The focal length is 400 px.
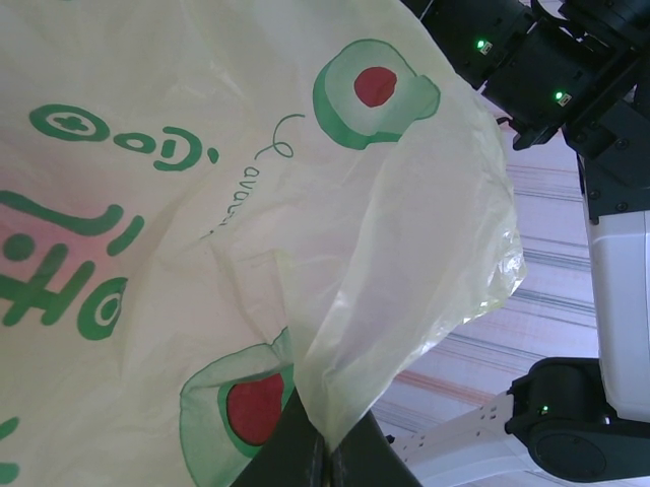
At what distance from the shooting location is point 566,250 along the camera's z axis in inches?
26.85

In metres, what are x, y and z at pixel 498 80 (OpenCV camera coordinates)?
(0.114, -0.103, 0.253)

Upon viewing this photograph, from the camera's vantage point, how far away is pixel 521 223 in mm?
705

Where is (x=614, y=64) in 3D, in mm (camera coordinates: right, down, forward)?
(169, -101, 225)

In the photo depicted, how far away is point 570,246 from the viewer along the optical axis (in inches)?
26.73

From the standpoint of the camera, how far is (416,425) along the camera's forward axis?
2.805 ft

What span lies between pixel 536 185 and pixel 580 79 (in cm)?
50.3

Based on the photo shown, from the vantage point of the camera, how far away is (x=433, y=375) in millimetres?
819

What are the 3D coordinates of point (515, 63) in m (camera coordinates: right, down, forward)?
(0.121, -0.111, 0.245)

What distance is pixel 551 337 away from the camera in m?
0.71

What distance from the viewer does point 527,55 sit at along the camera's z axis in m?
0.24

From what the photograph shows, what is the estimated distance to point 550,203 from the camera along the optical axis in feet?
2.23

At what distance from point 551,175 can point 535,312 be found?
0.817ft

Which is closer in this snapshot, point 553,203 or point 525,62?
point 525,62

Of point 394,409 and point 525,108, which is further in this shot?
point 394,409

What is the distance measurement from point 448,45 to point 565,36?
0.219 ft

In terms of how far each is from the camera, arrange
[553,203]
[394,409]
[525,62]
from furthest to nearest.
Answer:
1. [394,409]
2. [553,203]
3. [525,62]

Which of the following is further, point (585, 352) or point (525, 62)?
point (585, 352)

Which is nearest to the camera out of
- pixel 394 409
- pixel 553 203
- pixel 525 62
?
pixel 525 62

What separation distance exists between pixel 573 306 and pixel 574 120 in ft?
1.86

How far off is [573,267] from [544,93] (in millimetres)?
547

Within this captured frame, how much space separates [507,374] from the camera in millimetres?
758
